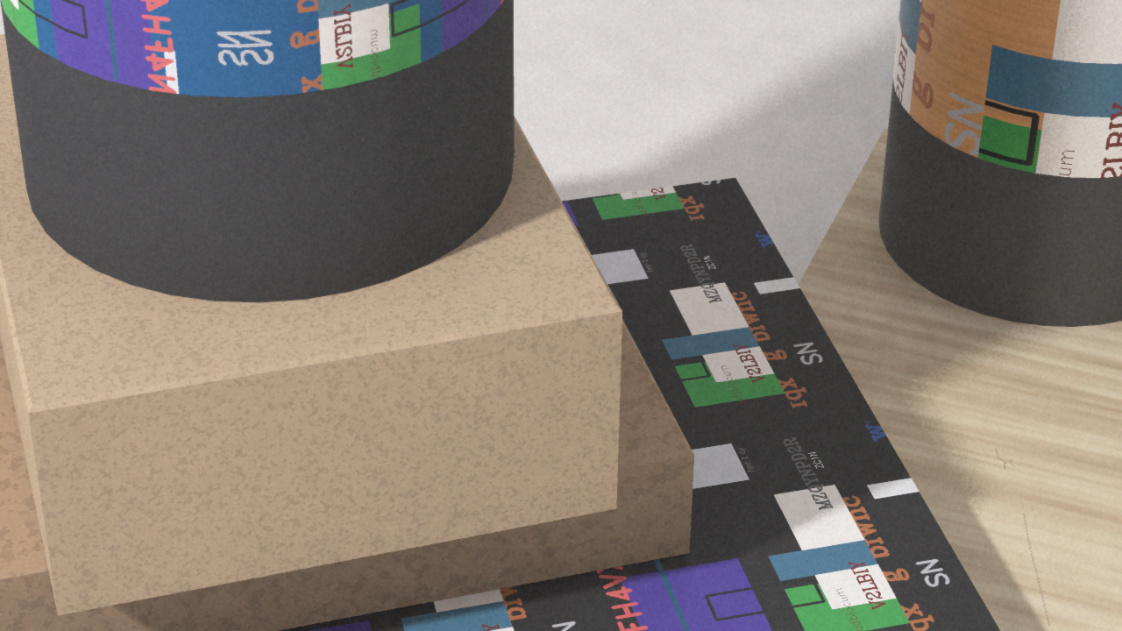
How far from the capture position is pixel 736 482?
1.608 ft

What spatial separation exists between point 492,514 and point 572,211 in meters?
0.15

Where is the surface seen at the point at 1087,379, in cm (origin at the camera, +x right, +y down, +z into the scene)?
(11.6, 1.4, 54.6)

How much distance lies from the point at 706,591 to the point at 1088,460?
10.5 centimetres

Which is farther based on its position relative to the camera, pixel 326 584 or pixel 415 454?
pixel 326 584

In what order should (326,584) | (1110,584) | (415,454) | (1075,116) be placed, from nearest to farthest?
(415,454) < (326,584) < (1110,584) < (1075,116)

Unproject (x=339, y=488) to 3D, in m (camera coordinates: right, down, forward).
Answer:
(-0.037, 0.029, 0.421)

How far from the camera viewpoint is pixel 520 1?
68.7 cm

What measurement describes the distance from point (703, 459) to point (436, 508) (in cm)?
8.3

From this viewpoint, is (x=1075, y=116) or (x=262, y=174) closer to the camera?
(x=262, y=174)

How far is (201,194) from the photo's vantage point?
1.328 feet

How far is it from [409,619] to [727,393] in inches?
3.65

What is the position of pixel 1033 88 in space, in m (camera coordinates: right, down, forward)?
(0.100, -0.048, 0.529)

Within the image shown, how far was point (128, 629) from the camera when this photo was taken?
0.44m

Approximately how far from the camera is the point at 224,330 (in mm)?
411

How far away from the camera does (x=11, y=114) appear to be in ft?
1.53

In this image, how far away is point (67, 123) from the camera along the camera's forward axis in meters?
0.41

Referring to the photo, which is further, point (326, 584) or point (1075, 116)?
point (1075, 116)

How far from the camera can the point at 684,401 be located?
0.51 m

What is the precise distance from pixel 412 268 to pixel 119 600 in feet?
0.25

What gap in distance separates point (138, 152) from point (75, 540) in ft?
0.21

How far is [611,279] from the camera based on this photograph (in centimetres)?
54.6

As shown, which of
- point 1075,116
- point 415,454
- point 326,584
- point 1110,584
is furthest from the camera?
point 1075,116
